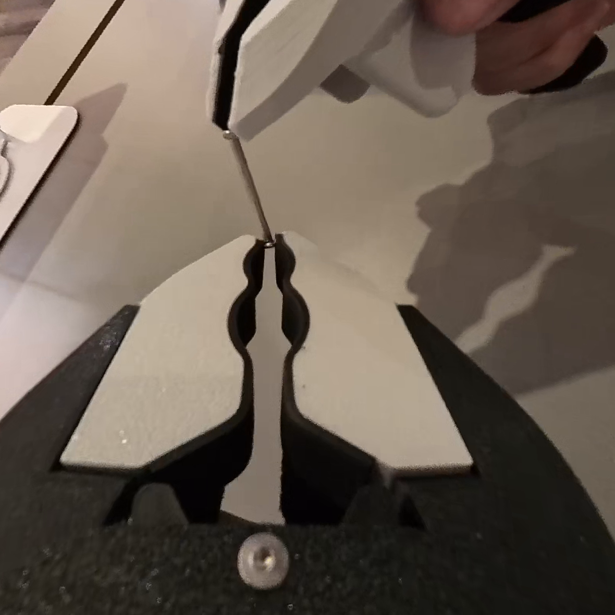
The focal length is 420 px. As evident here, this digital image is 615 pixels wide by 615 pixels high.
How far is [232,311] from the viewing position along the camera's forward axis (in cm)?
9.3

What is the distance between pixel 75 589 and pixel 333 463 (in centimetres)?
3.8

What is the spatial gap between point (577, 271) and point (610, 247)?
1.6 centimetres

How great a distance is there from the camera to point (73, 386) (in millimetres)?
73

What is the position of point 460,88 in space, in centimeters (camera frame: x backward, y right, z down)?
(-12.0, 4.3, -6.4)

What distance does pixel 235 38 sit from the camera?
101mm

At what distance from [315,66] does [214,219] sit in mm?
186

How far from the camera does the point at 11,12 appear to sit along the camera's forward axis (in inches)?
104.90

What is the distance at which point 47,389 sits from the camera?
7.2cm

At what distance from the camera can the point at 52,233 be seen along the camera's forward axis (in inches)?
12.76

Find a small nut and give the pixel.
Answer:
(268, 245)

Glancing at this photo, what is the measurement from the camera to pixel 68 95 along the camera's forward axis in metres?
0.402

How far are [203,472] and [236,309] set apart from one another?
3.6 cm

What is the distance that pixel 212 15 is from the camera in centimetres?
35.6

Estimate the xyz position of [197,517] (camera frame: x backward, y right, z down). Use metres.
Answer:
(-0.201, -0.053, 0.096)
